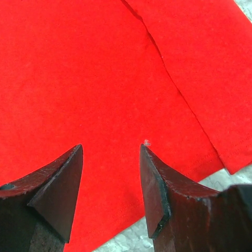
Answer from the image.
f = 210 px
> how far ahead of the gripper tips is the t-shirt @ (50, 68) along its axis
about 13.6 centimetres
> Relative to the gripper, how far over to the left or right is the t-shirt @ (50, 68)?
left: 8.0 centimetres
